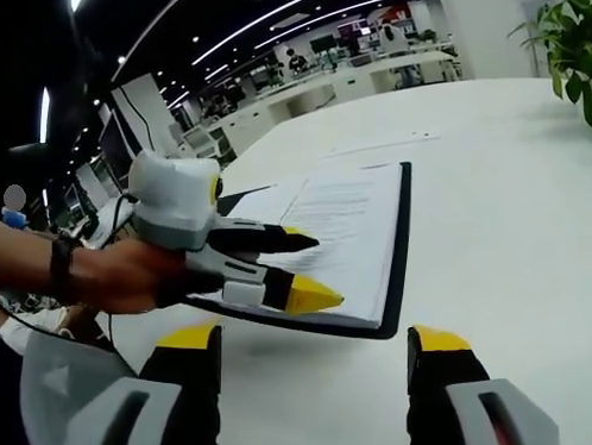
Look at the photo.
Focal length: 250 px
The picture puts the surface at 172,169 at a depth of 17.2 centimetres.
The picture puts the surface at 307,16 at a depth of 457.5 centimetres.
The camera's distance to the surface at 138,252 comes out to 18.6 centimetres.
